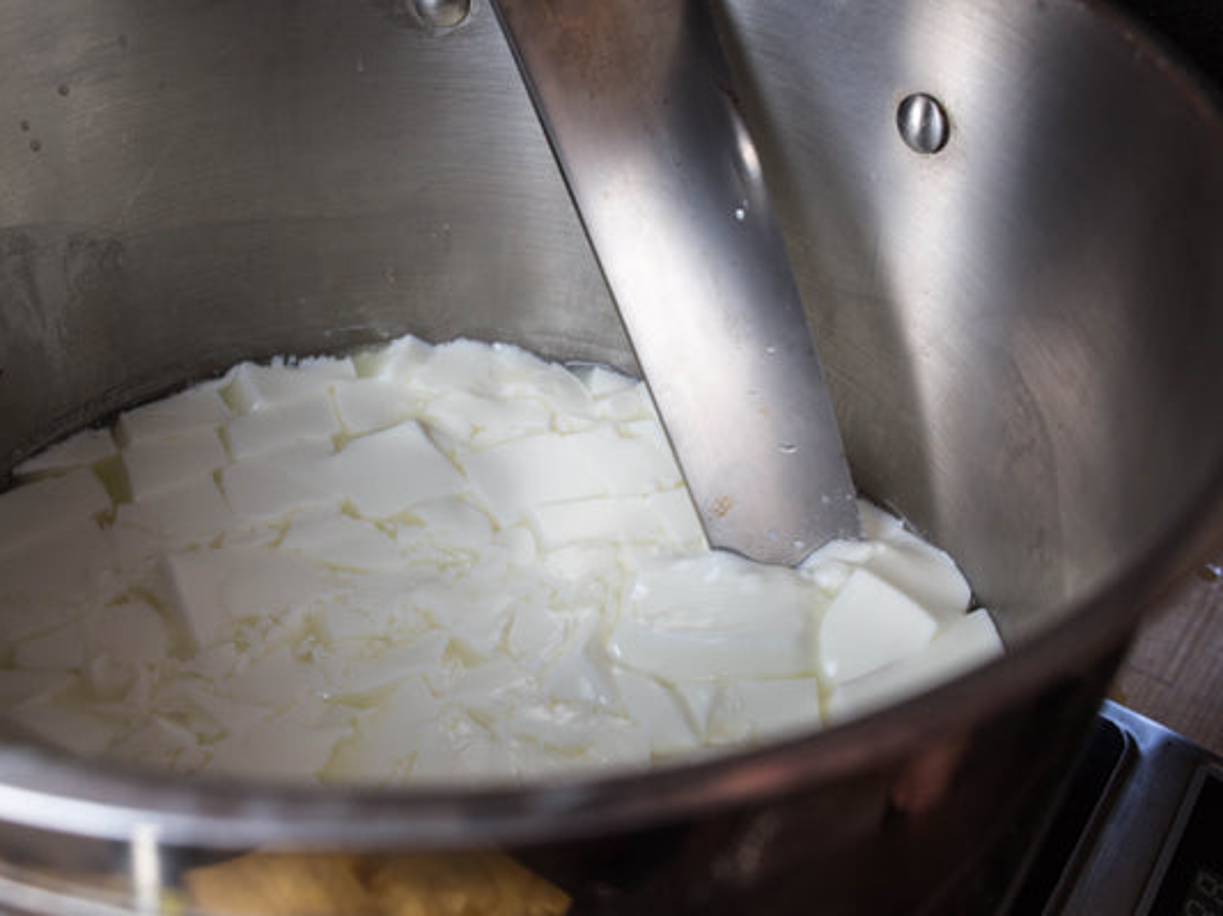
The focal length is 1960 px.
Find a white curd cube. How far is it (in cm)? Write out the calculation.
Pixel: (870, 627)
Opposite edges: (820, 655), (918, 604)
Apparent size = √((918 − 820)² + (655 − 604)²) = 110 px
Physical size ≈ 2.7 cm
Distance = focal length × physical size / apparent size = 1960 × 2.7 / 110 = 48.1 cm
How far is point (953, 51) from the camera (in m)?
0.453
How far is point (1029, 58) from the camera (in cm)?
43.8
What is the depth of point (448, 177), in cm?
54.4
